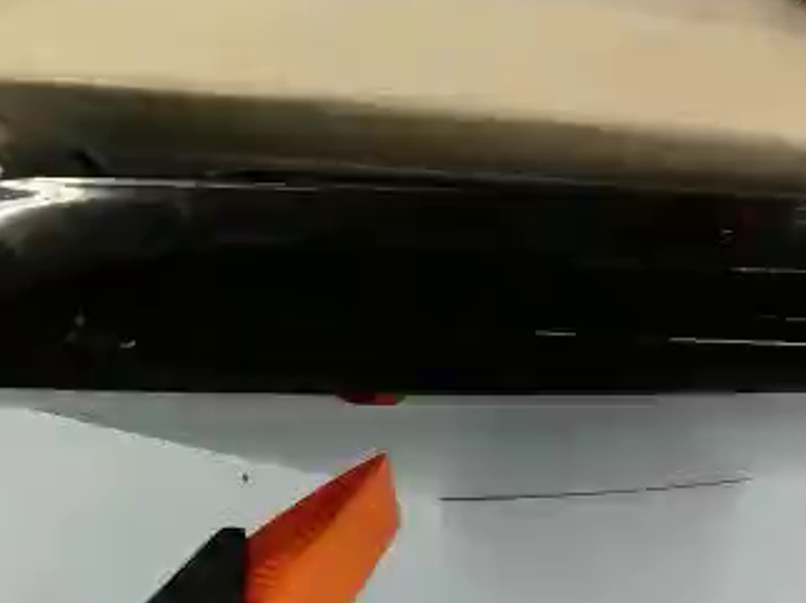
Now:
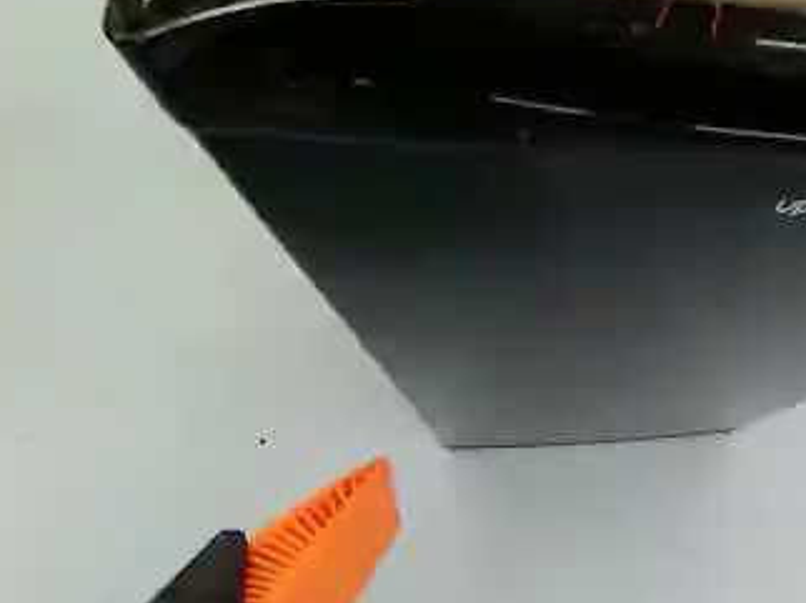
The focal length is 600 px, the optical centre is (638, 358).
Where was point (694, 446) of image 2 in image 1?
[703, 495]
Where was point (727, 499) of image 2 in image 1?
[736, 552]
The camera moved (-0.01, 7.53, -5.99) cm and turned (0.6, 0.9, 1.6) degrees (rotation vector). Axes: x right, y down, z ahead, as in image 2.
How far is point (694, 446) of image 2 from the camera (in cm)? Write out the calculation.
In image 1: (703, 495)
Lens distortion: small
Corrected for the turn = (703, 495) rotated by (-0.6, -0.9, -1.6) degrees = (698, 500)
Disparity in y = 500 - 446 = 54 px
Pixels from centre = 500 - 358 = 142 px
Depth = (focal length * move down - pixels from centre * move ahead) / disparity = (600 * 7.53 - 142 * (-5.99)) / 54 = (4518 - (-850.58)) / 54 = 5368.58 / 54 = 99.4 cm
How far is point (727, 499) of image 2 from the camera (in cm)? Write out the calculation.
In image 1: (736, 552)
Lens distortion: small
Corrected for the turn = (736, 552) rotated by (-0.6, -0.9, -1.6) degrees = (732, 556)
Disparity in y = 556 - 499 = 57 px
Pixels from centre = 556 - 358 = 198 px
Depth = (focal length * move down - pixels from centre * move ahead) / disparity = (600 * 7.53 - 198 * (-5.99)) / 57 = (4518 - (-1186.02)) / 57 = 5704.02 / 57 = 100.1 cm
